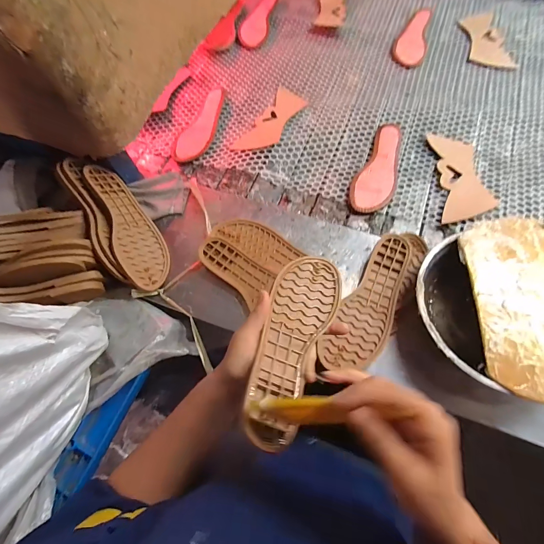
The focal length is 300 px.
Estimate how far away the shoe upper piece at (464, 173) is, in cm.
57.7
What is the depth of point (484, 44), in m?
0.73
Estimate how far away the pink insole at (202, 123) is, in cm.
67.5
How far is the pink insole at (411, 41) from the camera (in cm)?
75.6
